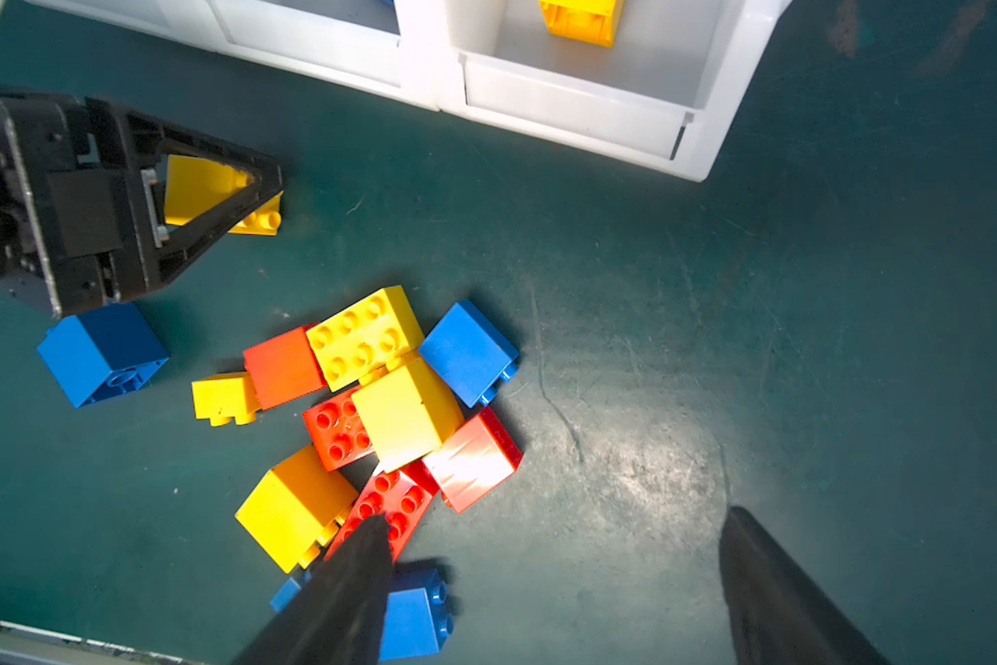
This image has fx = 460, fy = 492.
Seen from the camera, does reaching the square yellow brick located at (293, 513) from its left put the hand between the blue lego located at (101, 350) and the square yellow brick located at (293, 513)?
yes

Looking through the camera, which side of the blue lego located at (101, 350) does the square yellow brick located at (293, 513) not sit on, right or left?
left

